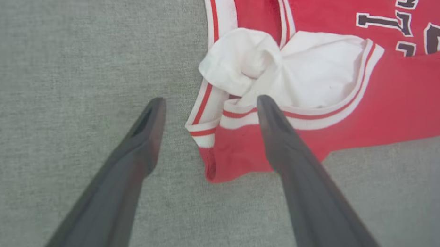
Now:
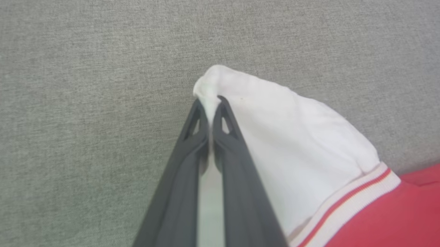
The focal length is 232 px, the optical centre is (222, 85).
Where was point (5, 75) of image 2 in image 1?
out of view
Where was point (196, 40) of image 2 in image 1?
out of view
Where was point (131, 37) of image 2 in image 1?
out of view
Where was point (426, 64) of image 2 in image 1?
out of view
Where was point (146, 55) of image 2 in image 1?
out of view
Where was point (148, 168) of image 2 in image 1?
out of view
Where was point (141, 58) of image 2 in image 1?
out of view
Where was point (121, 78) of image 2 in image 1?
out of view
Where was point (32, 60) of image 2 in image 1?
out of view
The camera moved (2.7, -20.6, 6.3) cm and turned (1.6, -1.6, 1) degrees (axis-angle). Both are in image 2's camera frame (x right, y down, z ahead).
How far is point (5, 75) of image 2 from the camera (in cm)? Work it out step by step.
Same point in image 1: out of view, so can't triangulate
Depth by eye ≈ 14.9 cm
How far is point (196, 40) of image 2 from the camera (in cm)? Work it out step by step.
Same point in image 1: out of view, so can't triangulate
Depth by eye ≈ 17.5 cm
